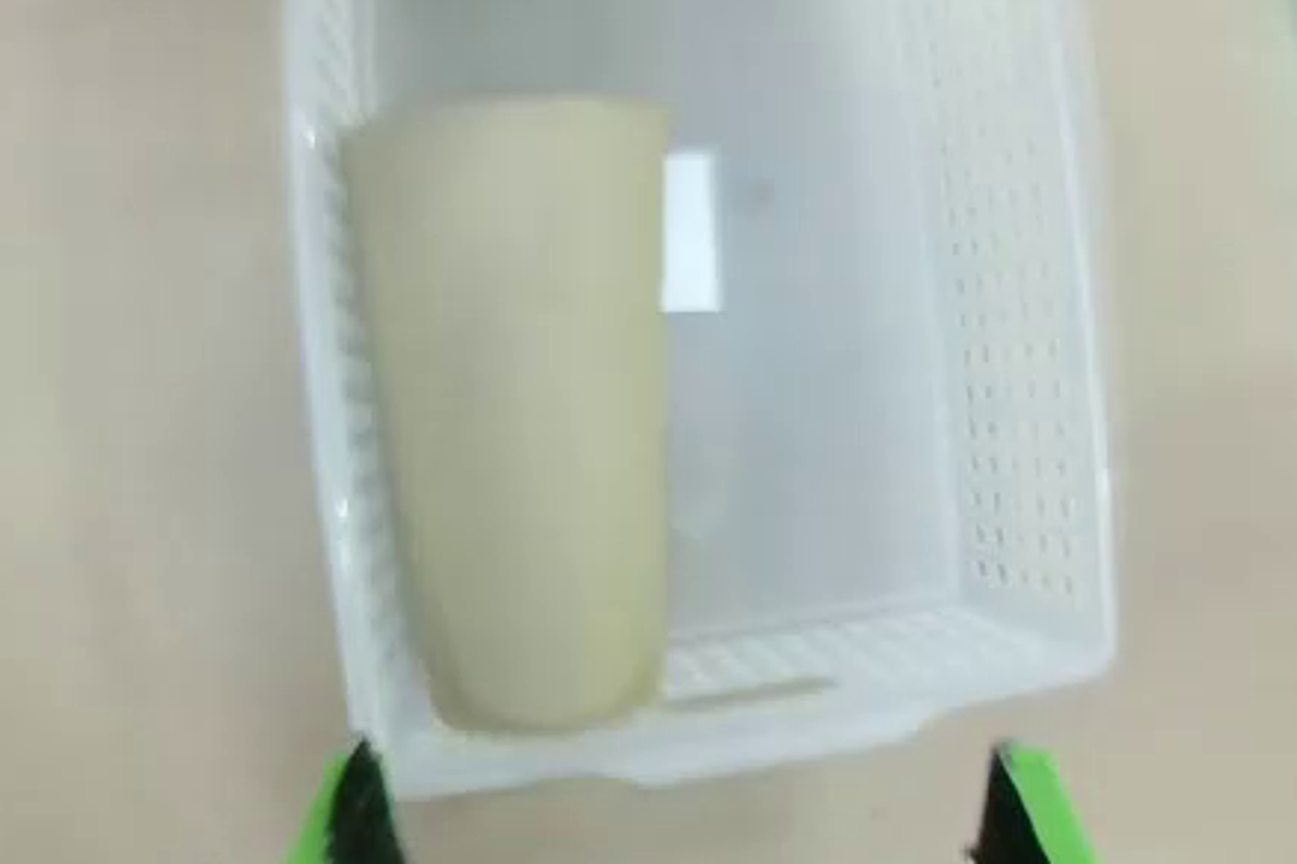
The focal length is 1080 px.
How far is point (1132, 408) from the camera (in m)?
0.38
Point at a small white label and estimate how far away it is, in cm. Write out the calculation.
Position in the image: (695, 230)
Opposite edges: (693, 149), (693, 313)
Size in the image = 313 - 149 = 164 px
Real size ≈ 5.5 cm
Distance = focal length × real size / size in the image = 1080 × 5.5 / 164 = 36.2 cm
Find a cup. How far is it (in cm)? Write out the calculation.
Position in the image: (517, 402)
Opposite edges: (507, 96), (507, 734)
Size in the image = 734 - 96 = 638 px
Real size ≈ 15.4 cm
Distance = focal length × real size / size in the image = 1080 × 15.4 / 638 = 26.1 cm
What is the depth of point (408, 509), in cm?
25.9
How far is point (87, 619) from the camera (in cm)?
29.9
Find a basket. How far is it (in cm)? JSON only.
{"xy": [1034, 244], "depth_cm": 30.9}
